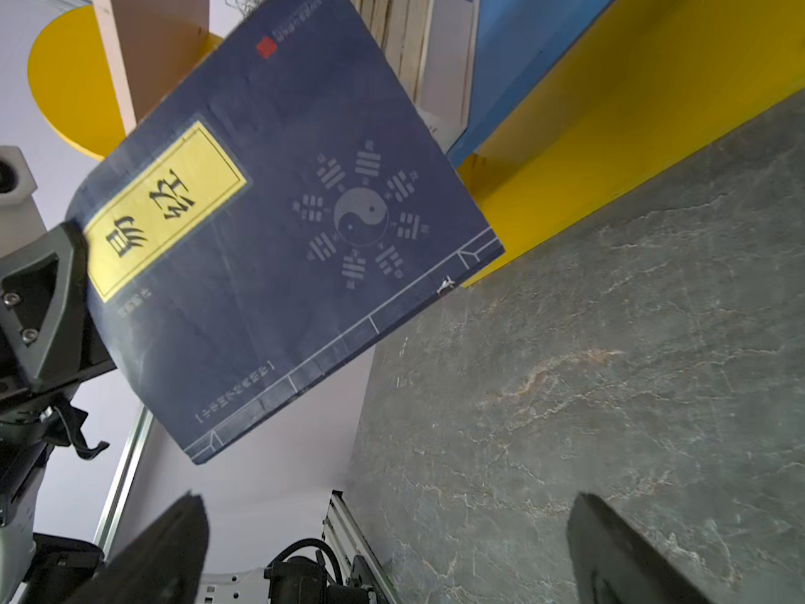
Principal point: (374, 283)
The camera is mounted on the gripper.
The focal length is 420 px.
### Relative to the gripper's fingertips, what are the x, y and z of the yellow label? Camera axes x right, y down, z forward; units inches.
(-3.2, -3.4, 3.2)

